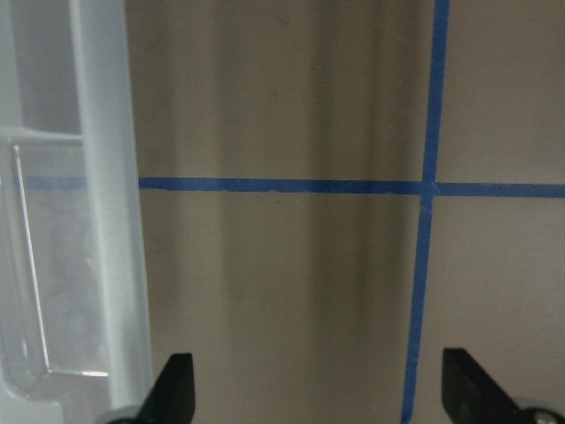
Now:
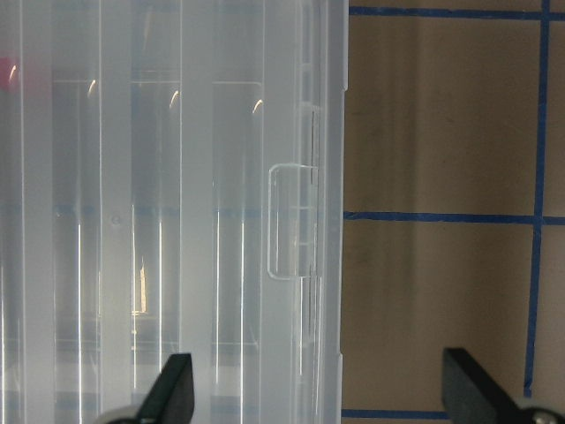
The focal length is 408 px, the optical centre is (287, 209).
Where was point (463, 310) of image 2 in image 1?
[310, 321]
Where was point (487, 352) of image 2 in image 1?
[347, 377]
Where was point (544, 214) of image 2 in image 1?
[438, 179]
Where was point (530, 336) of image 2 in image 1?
[409, 357]
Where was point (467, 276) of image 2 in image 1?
[315, 274]
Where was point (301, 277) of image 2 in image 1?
out of view
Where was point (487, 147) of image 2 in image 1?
[347, 68]
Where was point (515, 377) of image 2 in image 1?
[386, 410]
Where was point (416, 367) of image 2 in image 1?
[245, 397]
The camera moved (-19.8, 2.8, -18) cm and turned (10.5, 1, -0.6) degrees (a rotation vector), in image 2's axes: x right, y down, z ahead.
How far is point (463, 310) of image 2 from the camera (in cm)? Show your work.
Match in image 1: (310, 321)
Lens distortion: small
Without the rotation = (310, 321) rotated by (-10.5, -1, 0.6) degrees = (303, 407)
Parallax in x = 303 - 463 = -160 px
Pixels from centre = 303 - 287 = 16 px
Depth = (focal length * move right - pixels from centre * move ahead) / parallax = (408 * (-19.8) - 16 * (-18)) / (-160) = (-8078.4 - (-288)) / (-160) = -7790.4 / (-160) = 48.7 cm
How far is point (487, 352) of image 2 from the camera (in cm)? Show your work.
Match in image 1: (347, 377)
Lens distortion: small
Without the rotation = (347, 377) rotated by (-10.5, -1, 0.6) degrees = (343, 473)
Parallax in x = 343 - 487 = -144 px
Pixels from centre = 343 - 287 = 56 px
Depth = (focal length * move right - pixels from centre * move ahead) / parallax = (408 * (-19.8) - 56 * (-18)) / (-144) = (-8078.4 - (-1008)) / (-144) = -7070.4 / (-144) = 49.1 cm
